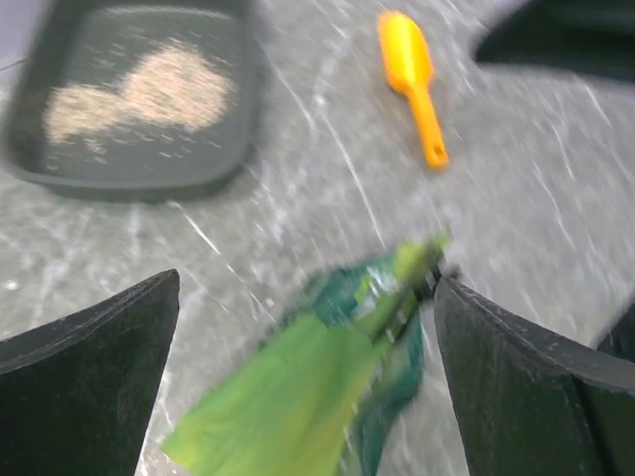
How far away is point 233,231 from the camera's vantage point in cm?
49.1

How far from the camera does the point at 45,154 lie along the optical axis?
50.7cm

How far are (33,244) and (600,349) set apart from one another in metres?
0.608

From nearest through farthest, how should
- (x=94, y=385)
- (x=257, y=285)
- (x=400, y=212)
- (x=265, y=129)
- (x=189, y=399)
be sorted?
(x=94, y=385) → (x=189, y=399) → (x=257, y=285) → (x=400, y=212) → (x=265, y=129)

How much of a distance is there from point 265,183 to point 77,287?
227 mm

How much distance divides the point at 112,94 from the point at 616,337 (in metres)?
0.653

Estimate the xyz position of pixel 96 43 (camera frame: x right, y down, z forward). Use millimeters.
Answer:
(-298, -263, 594)

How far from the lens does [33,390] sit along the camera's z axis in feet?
0.251

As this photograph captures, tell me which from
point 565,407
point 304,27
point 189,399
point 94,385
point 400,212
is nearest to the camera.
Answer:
point 565,407

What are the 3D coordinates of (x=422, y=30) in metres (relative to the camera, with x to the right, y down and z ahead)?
(0.159, -0.316, 0.663)

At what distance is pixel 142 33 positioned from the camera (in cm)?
61.1

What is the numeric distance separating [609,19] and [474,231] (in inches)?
14.58

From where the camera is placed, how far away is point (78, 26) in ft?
1.935

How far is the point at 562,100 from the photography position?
62.1 centimetres

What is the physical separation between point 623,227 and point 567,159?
0.109 meters

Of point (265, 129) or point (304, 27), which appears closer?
point (265, 129)

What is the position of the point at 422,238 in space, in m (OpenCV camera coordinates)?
(0.120, 0.000, 0.504)

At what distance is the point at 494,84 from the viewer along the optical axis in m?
0.623

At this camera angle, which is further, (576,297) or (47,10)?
(47,10)

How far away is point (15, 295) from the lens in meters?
0.443

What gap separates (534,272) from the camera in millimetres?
496

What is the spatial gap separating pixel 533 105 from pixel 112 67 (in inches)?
22.61

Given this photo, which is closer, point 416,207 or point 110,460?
point 110,460
